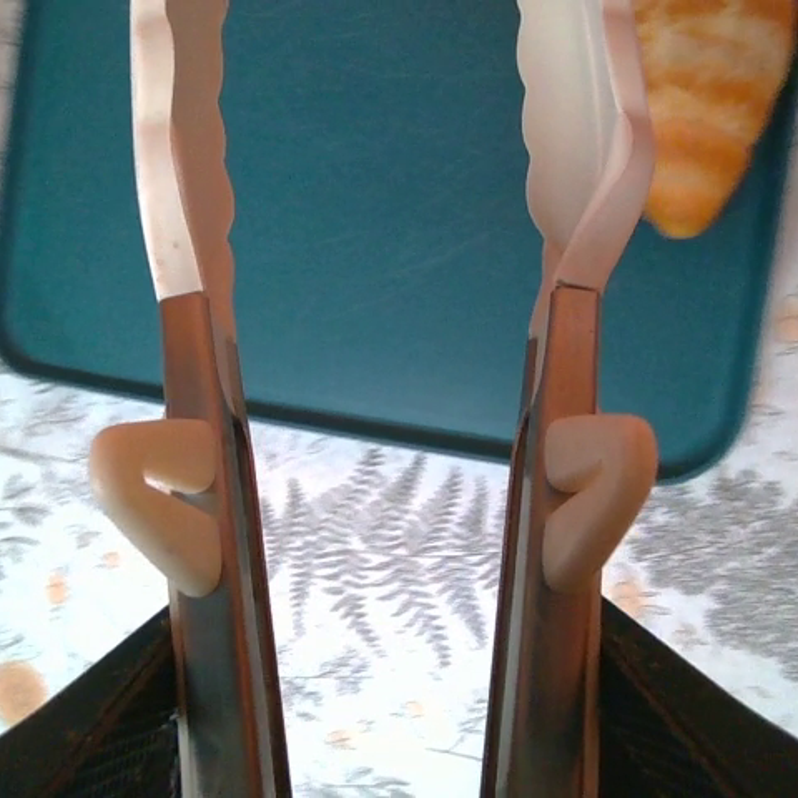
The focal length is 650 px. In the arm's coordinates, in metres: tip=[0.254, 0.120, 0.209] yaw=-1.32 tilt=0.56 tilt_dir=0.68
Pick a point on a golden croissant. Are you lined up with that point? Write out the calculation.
Golden croissant: at (719, 57)
Spot straight below the gripper: (495, 490)
Error right in the picture ≈ 0.084 m
Error up in the picture ≈ 0.155 m
Picture right, in the arm's axes = (cos(yaw), sin(yaw)) = (cos(-1.32), sin(-1.32)) = (0.248, -0.969)
Picture up, in the arm's axes = (-sin(yaw), cos(yaw)) = (0.969, 0.248)
Move = error right × picture right + error up × picture up = 0.084 × (0.248, -0.969) + 0.155 × (0.969, 0.248) = (0.171, -0.043) m
Target = tip + move = (0.254, 0.120) + (0.171, -0.043) = (0.425, 0.077) m
Distance to move = √(0.171² + (-0.043)²) = 0.176 m
Lined up (within 0.02 m)? 0.176 ≥ 0.02, so no
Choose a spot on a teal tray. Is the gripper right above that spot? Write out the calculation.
Teal tray: at (386, 240)
Spot straight below the gripper: (495, 490)
Error right in the picture ≈ -0.047 m
Error up in the picture ≈ 0.115 m
Picture right, in the arm's axes = (cos(yaw), sin(yaw)) = (cos(-1.32), sin(-1.32)) = (0.248, -0.969)
Picture up, in the arm's axes = (-sin(yaw), cos(yaw)) = (0.969, 0.248)
Move = error right × picture right + error up × picture up = -0.047 × (0.248, -0.969) + 0.115 × (0.969, 0.248) = (0.100, 0.074) m
Target = tip + move = (0.254, 0.120) + (0.100, 0.074) = (0.354, 0.194) m
Distance to move = √(0.100² + 0.074²) = 0.124 m
Lined up (within 0.02 m)? 0.124 ≥ 0.02, so no
